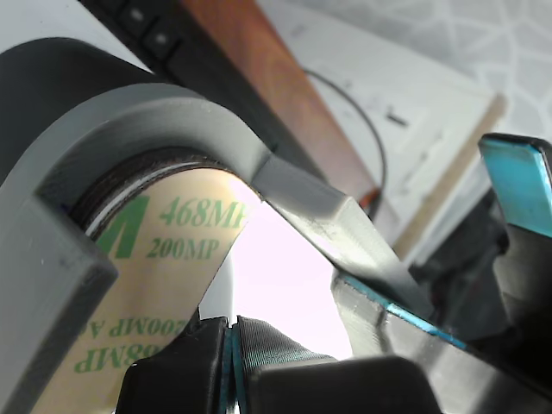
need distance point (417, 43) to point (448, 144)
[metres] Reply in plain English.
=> Point (417, 43) and point (448, 144) are 0.59 meters apart.
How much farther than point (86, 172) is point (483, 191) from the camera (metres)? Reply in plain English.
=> Point (483, 191) is farther from the camera than point (86, 172) by 2.00 meters.
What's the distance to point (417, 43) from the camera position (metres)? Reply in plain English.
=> Judging by eye, point (417, 43) is 2.03 meters from the camera.
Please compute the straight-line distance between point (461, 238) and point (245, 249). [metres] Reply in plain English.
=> Point (245, 249) lies at a distance from point (461, 238) of about 2.08 meters.
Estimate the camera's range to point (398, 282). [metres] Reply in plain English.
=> From the viewpoint of this photo, point (398, 282) is 0.15 meters away.
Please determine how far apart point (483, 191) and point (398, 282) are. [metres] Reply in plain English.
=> Taking depth into account, point (483, 191) and point (398, 282) are 2.06 meters apart.
